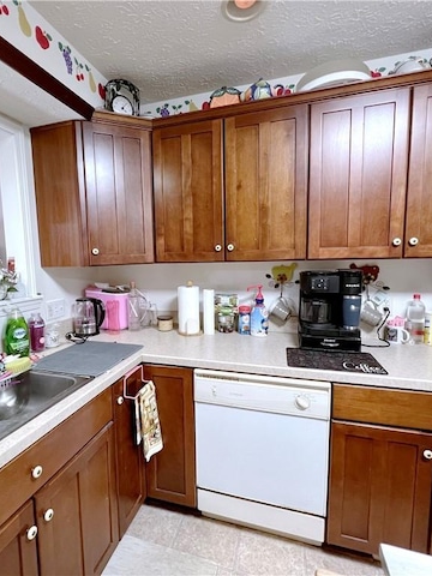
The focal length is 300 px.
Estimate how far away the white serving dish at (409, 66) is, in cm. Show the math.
Edges: (390, 73), (429, 66)
Physical size ~ 18.5 cm
Size in the image = sqrt((429 - 390)**2 + (73 - 66)**2) = 40 px
Depth = focal length * physical size / size in the image = 300 * 18.5 / 40 = 138.8 cm
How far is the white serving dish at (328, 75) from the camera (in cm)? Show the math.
Edges: (296, 85), (371, 71)
Physical size ~ 36.4 cm
Size in the image = sqrt((371 - 296)**2 + (85 - 71)**2) = 76 px
Depth = focal length * physical size / size in the image = 300 * 36.4 / 76 = 143.7 cm
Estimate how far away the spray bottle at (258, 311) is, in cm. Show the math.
Edges: (259, 285), (259, 336)
Physical size ~ 30.6 cm
Size in the image = 336 - 285 = 51 px
Depth = focal length * physical size / size in the image = 300 * 30.6 / 51 = 180.0 cm
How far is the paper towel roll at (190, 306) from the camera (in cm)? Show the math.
Edges: (189, 283), (188, 335)
Physical size ~ 31.9 cm
Size in the image = sqrt((189 - 188)**2 + (335 - 283)**2) = 52 px
Depth = focal length * physical size / size in the image = 300 * 31.9 / 52 = 184.0 cm
